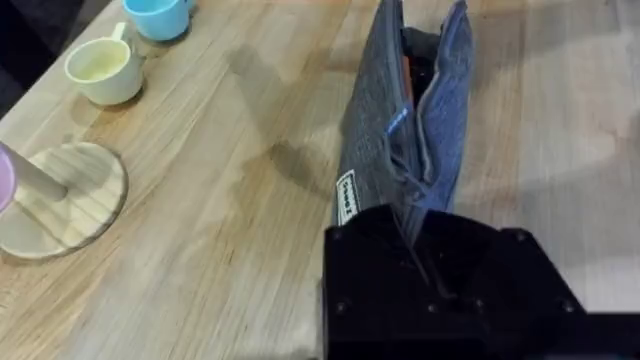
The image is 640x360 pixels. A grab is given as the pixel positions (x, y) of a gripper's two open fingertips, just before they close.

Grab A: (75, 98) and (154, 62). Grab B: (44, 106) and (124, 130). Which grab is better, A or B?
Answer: A

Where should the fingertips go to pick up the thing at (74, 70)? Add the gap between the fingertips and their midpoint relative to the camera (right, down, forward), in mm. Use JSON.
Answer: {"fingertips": [[73, 103], [157, 62]], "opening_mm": 82, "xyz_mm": [-187, -95, 340]}

